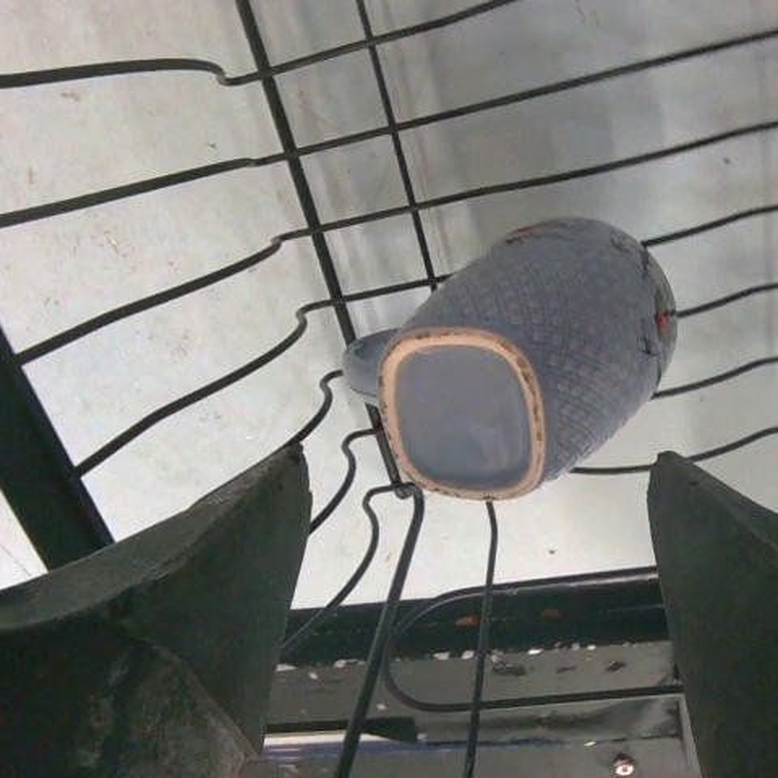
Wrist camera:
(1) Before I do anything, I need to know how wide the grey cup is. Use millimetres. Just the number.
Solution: 55
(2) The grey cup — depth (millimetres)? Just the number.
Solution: 150
